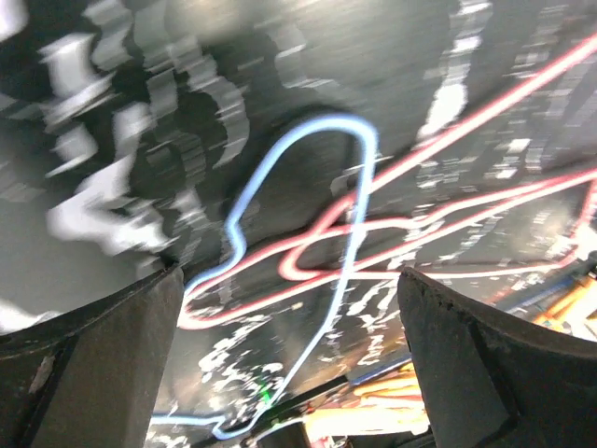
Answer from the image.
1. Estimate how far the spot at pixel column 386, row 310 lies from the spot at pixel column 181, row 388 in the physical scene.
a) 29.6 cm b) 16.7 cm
b
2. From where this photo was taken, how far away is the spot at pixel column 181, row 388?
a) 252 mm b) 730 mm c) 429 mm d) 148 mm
a
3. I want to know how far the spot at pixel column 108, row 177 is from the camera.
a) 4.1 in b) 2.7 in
a
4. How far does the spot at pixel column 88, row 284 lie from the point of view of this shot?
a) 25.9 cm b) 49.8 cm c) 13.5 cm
c
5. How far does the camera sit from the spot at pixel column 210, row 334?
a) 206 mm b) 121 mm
a
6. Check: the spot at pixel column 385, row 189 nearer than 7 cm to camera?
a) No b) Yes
a
